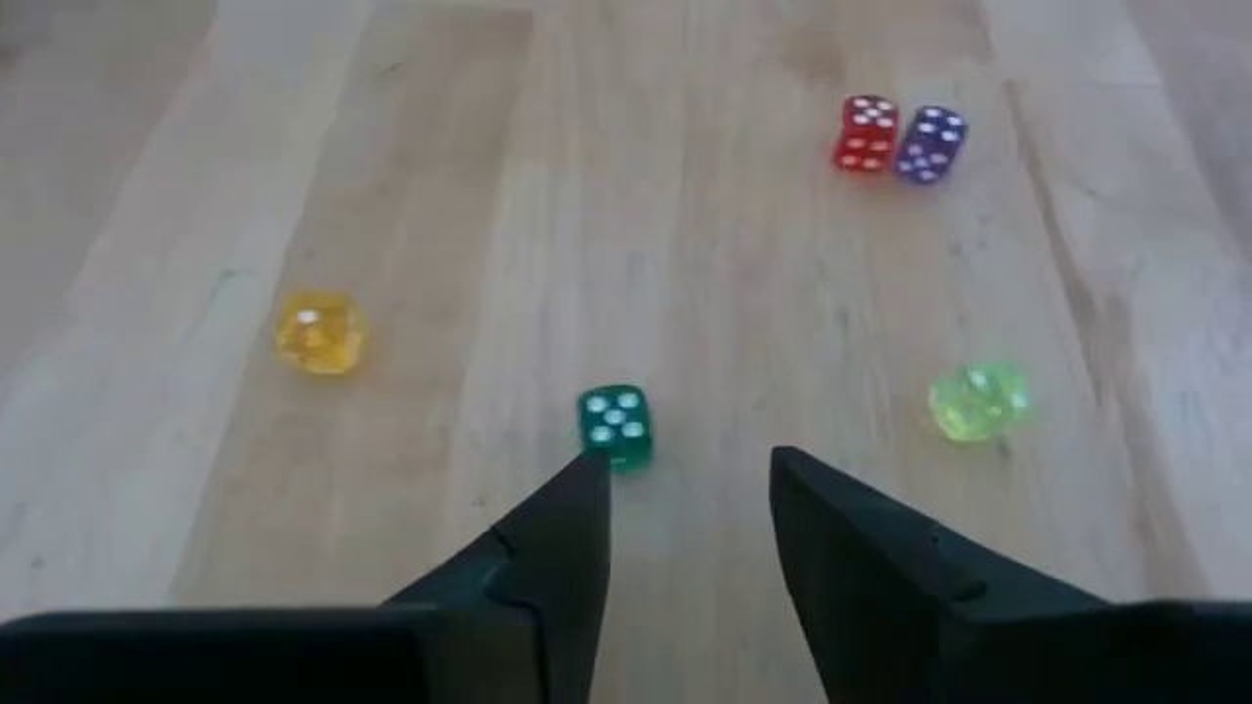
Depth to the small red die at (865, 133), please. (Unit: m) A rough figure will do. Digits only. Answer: 0.15
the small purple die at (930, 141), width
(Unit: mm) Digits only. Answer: 13
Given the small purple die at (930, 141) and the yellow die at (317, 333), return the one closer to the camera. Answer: yellow die
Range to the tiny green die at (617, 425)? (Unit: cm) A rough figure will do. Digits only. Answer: 12
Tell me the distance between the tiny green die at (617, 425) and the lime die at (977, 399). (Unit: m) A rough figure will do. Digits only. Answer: 0.07
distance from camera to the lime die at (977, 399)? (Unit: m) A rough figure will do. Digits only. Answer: 0.13
